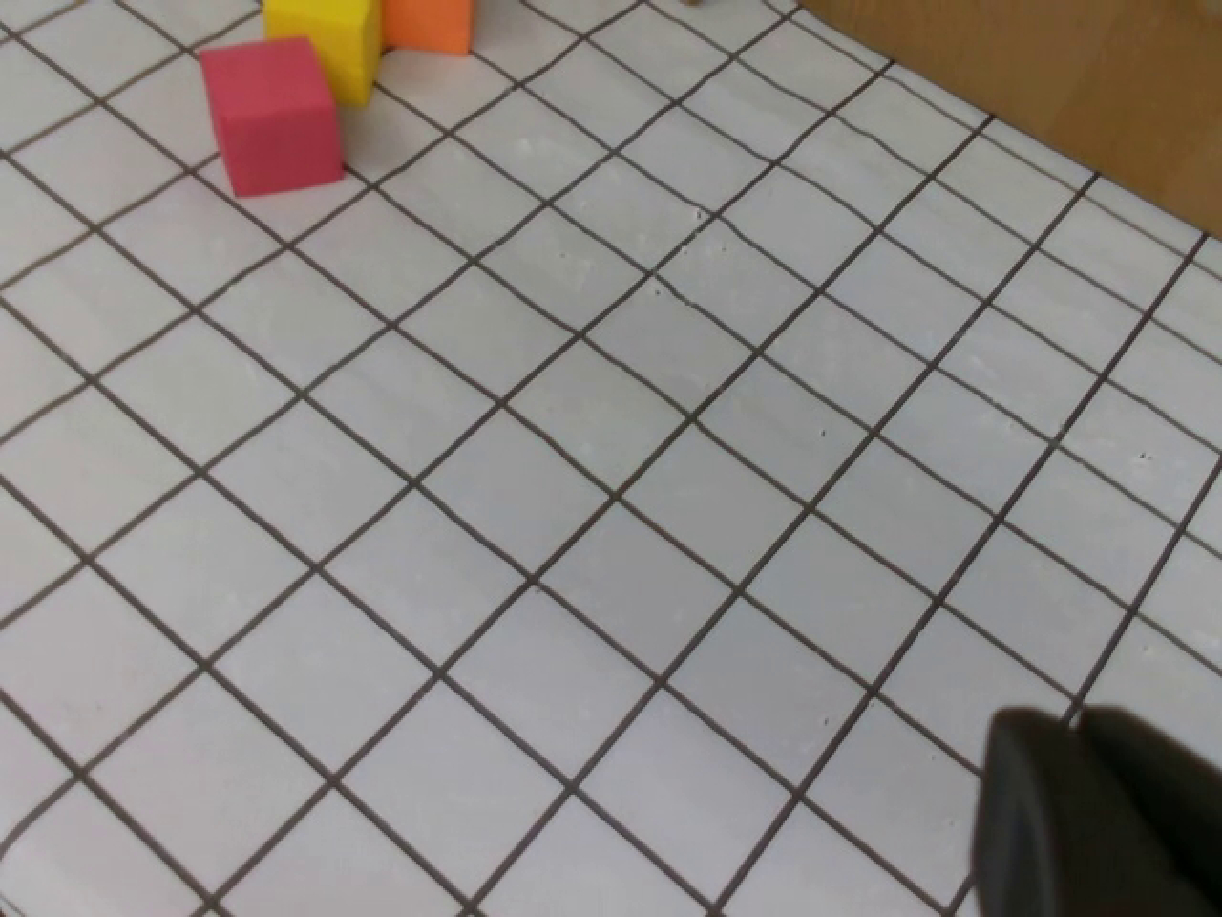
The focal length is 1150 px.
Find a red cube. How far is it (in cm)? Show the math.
Location: (270, 96)
Edges: (215, 127), (335, 103)
Apparent size = √((335 - 215)² + (127 - 103)²) = 122 px
Real size ≈ 3.9 cm
Depth = focal length × real size / apparent size = 1150 × 3.9 / 122 = 36.8 cm
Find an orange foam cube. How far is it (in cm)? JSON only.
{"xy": [426, 33], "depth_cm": 44.6}
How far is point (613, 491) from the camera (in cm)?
35.9
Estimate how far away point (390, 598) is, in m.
0.331
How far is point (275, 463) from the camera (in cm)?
34.9
